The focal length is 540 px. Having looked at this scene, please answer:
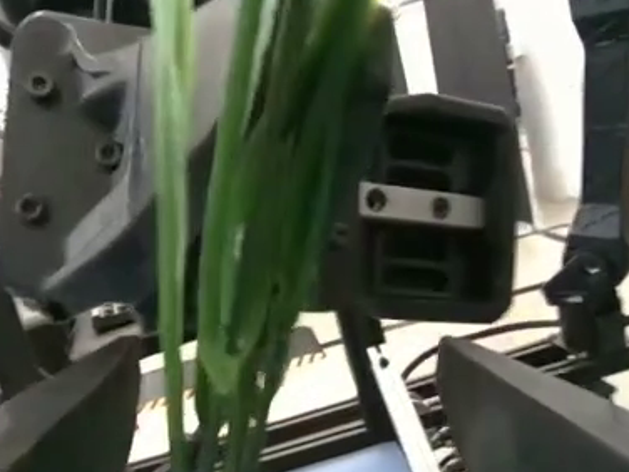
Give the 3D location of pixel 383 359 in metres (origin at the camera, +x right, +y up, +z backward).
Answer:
(0.066, -0.120, -0.535)

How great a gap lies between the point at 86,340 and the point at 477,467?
94.0cm

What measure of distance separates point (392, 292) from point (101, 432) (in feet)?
0.297

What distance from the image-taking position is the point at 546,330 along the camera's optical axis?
2.222 feet

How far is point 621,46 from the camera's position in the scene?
0.562 m

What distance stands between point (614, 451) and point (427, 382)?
57.7cm

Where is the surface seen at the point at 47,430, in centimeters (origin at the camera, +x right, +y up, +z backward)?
(-3.3, -2.4, -6.2)

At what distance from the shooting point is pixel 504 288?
15.4 centimetres

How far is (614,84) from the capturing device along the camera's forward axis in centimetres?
56.4

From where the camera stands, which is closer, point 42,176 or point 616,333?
point 42,176

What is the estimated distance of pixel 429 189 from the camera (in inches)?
6.36

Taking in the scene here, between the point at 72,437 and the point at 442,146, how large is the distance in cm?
12.9

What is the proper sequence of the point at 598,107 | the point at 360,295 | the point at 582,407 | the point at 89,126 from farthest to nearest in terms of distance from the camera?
1. the point at 598,107
2. the point at 360,295
3. the point at 89,126
4. the point at 582,407

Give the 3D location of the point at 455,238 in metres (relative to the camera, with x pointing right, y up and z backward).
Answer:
(0.039, -0.001, -0.160)

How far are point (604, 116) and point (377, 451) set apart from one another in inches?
15.55

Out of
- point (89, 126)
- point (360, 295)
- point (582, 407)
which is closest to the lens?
point (582, 407)

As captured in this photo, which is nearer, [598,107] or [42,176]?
[42,176]

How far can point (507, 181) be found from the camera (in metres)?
0.157

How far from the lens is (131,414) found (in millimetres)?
92

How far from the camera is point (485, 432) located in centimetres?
9.2

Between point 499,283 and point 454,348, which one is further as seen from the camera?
point 499,283

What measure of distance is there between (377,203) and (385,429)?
17.93 inches

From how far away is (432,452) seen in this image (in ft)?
1.598
